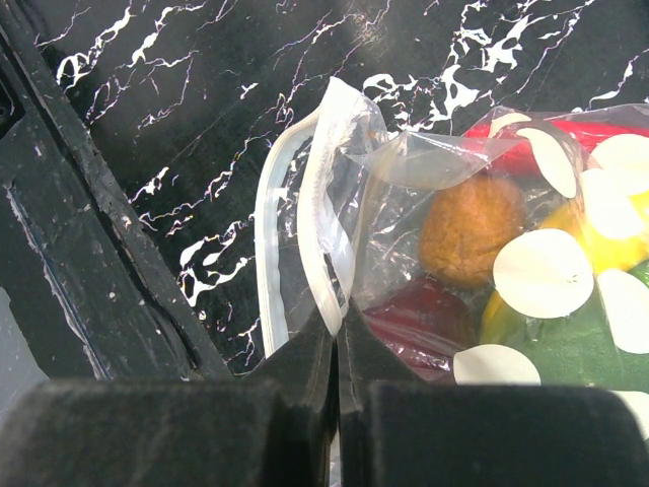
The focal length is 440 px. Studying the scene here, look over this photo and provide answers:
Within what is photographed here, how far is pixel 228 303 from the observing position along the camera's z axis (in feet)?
1.063

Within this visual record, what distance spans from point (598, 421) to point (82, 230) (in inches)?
16.11

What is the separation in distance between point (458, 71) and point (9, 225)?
0.395 m

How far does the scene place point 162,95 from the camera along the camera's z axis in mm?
349

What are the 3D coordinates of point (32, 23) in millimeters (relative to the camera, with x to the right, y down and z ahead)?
(-257, -194, 397)

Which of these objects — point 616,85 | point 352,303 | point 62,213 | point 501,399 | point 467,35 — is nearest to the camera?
point 501,399

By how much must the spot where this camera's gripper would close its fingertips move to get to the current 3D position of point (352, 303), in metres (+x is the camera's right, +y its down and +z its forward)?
(0.005, -0.002, -0.015)

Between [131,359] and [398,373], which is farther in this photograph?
[131,359]

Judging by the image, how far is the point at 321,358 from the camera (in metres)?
0.091

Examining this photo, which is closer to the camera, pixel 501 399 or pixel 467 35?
pixel 501 399

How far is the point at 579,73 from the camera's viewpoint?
0.834ft

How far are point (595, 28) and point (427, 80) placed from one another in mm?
101

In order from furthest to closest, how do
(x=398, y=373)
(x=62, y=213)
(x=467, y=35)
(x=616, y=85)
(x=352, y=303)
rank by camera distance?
(x=62, y=213)
(x=467, y=35)
(x=616, y=85)
(x=352, y=303)
(x=398, y=373)

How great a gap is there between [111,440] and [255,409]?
0.034 feet

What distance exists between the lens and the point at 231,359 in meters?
0.322

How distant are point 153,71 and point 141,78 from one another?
0.041 feet

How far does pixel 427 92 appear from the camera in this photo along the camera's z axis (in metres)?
0.283

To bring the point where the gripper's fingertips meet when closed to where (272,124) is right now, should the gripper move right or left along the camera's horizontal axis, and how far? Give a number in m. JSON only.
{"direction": "left", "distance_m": 0.041}

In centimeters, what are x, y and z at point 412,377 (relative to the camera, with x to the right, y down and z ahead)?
(1.6, 2.5, 8.0)

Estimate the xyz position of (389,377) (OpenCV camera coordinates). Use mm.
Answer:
(12, 25, 81)

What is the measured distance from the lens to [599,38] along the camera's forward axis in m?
0.251

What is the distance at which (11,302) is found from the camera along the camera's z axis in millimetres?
392

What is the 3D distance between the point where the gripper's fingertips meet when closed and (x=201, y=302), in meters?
0.208

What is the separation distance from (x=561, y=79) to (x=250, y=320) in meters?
0.255

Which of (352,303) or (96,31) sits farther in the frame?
(96,31)

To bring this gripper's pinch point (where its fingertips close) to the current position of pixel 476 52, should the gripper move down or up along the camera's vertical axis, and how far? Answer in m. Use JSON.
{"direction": "up", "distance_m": 0.141}

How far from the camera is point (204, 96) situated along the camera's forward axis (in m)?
0.337
